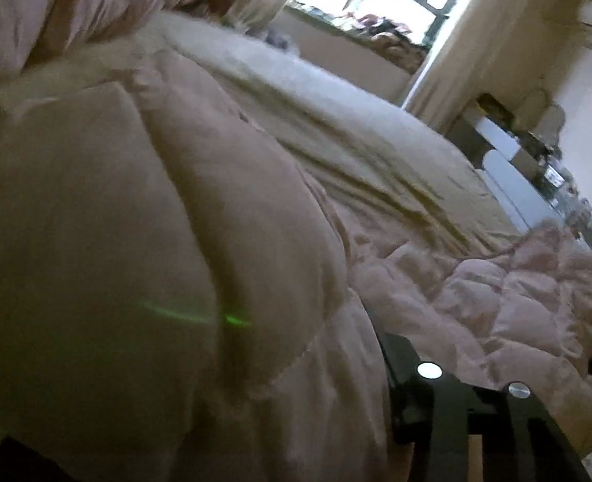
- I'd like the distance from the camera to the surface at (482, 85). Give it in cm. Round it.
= 221
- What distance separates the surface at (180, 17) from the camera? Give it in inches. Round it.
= 44
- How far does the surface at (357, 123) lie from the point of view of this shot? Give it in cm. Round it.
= 86
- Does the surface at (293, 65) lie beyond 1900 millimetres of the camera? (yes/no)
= No
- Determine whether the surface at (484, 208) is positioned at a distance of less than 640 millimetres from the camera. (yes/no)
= No
